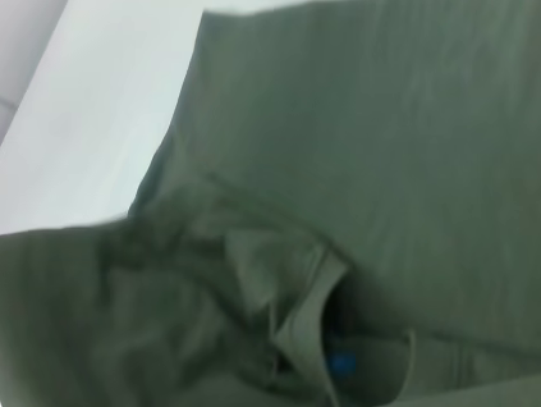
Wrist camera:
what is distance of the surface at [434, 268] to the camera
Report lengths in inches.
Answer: 16.6
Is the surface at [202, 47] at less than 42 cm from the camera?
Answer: No.
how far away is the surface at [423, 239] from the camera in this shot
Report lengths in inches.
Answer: 17.1
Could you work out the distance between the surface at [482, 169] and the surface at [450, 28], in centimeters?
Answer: 10.5
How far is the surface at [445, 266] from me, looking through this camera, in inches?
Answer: 16.4
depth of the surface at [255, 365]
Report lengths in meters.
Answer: 0.474
